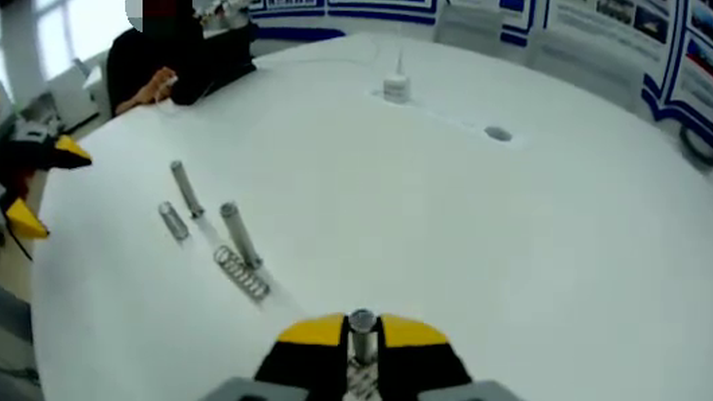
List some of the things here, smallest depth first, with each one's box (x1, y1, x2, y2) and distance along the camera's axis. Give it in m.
- metal spring: [214, 245, 270, 301], 0.184 m
- black laptop: [171, 31, 257, 105], 0.517 m

